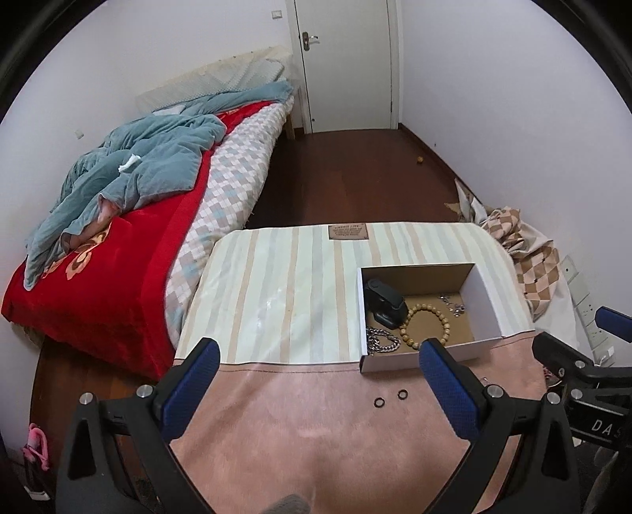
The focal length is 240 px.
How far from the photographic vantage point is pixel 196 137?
0.661 m

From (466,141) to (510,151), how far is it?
0.398m

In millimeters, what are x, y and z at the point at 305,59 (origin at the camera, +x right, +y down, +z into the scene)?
(-110, -1803, 1516)

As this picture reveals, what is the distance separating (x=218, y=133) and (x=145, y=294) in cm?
70.6

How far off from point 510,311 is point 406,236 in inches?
9.58

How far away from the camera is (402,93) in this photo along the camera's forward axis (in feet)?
5.674

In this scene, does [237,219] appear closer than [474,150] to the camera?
Yes

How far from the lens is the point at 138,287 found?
0.351 metres

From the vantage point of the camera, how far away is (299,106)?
6.168ft

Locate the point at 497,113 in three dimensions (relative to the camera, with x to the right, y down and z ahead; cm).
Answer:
(84.8, -72.9, 72.3)

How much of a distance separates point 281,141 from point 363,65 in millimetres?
1067

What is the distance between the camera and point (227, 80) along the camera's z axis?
1511 millimetres

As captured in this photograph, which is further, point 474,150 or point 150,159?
point 474,150

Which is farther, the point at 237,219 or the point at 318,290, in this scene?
the point at 237,219

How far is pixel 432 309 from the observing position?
0.331 meters

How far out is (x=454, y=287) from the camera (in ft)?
1.110

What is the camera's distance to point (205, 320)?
0.361 m

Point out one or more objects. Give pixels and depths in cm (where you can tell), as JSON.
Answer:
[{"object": "door", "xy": [348, 63], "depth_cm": 155.4}, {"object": "black case", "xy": [385, 301], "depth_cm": 30.3}, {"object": "striped cloth", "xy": [284, 285], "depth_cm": 39.2}, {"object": "red cover", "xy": [99, 277]}, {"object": "white cardboard box", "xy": [486, 301], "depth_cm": 26.7}, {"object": "wooden bead bracelet", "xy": [442, 317]}]
